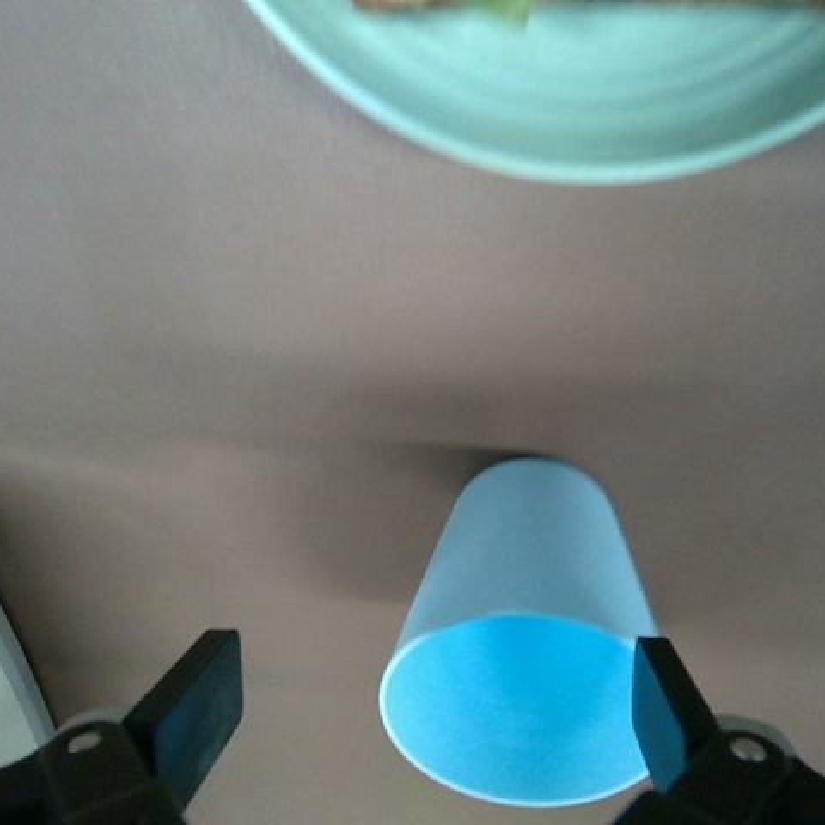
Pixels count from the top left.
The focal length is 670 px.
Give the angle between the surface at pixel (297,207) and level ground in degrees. 0
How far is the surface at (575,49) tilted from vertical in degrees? 77
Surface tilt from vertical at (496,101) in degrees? 56
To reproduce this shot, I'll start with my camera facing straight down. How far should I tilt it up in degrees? 30
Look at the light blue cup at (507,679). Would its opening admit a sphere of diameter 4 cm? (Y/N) Y.
